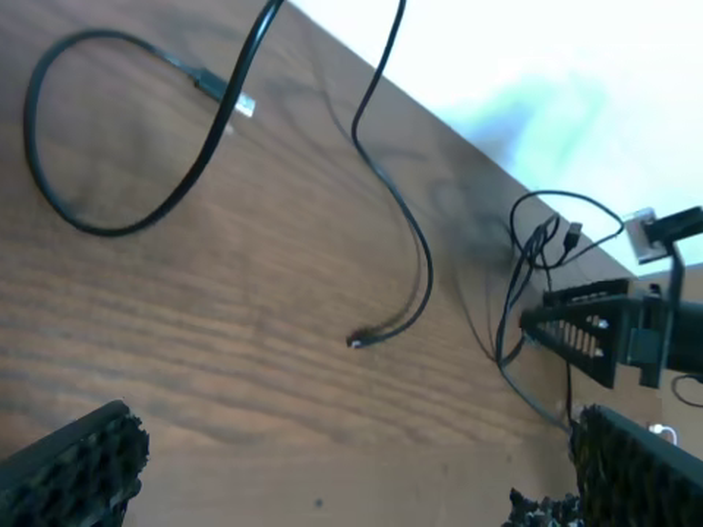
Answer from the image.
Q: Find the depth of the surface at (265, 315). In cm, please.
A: Close to 31.2 centimetres.
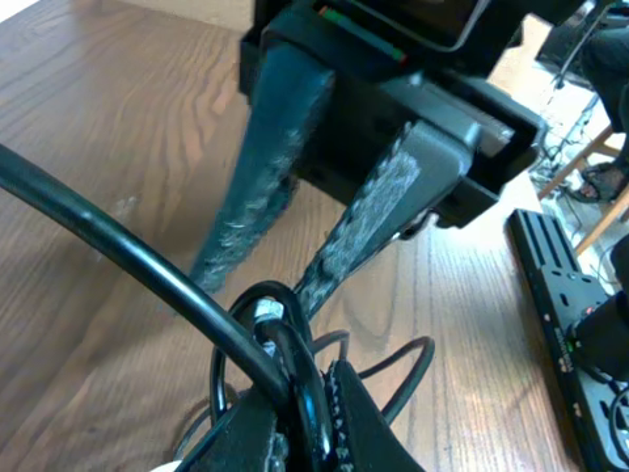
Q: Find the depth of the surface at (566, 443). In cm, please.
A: Close to 34.7 centimetres.
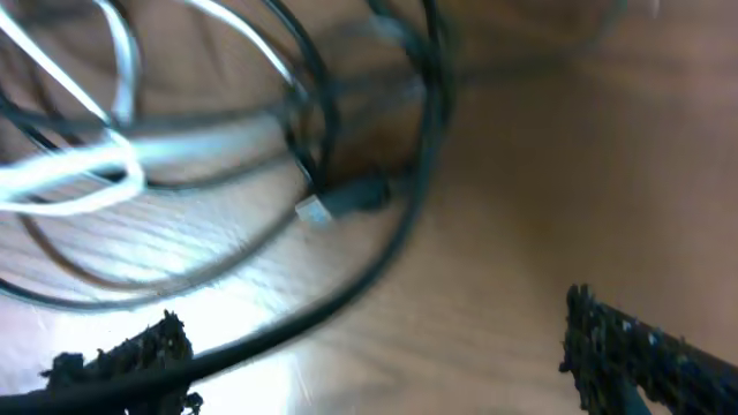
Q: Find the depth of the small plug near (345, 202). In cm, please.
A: Close to 17.5 centimetres.
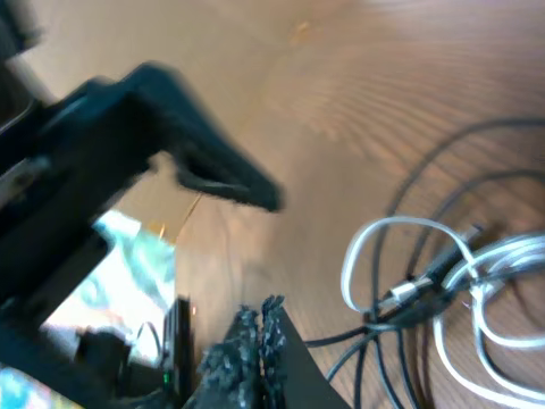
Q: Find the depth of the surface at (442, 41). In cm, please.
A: Close to 37.5 centimetres.
